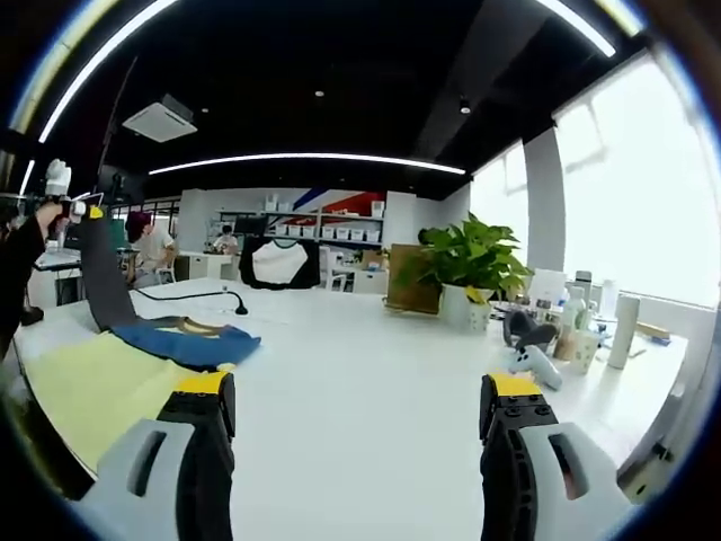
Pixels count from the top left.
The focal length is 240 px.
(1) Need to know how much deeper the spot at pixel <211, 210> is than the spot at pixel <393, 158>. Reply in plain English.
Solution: It's 1.5 metres farther away.
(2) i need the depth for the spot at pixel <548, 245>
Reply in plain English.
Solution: 1.9 metres, roughly.
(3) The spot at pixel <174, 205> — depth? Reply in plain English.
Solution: I'd say 4.9 metres.
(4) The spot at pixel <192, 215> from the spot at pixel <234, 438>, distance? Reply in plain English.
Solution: They're about 6.7 metres apart.
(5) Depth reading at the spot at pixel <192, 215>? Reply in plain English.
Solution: Somewhere near 5.0 metres.
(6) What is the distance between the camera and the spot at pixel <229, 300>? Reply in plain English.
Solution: 0.7 metres, roughly.
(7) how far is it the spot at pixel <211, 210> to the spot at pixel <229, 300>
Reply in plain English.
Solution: Estimated: 5.7 metres.
